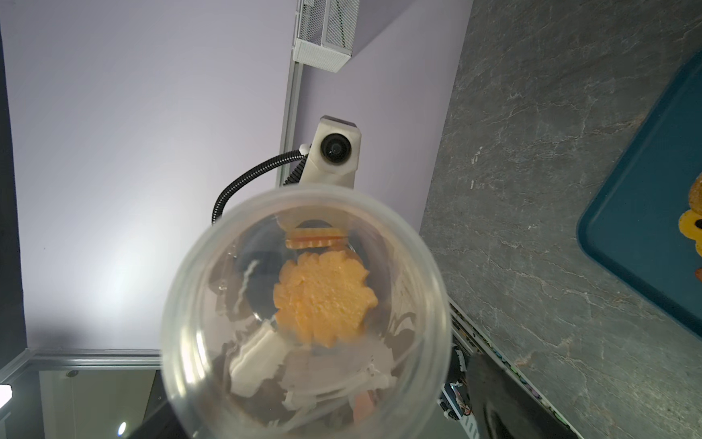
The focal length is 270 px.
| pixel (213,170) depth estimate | 63.1 cm. |
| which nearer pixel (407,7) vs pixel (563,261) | Pixel (563,261). |
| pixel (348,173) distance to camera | 17.8 cm. |
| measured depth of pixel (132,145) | 58.5 cm. |
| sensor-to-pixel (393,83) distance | 65.5 cm. |
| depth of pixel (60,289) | 62.4 cm. |
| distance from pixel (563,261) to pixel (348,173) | 35.1 cm. |
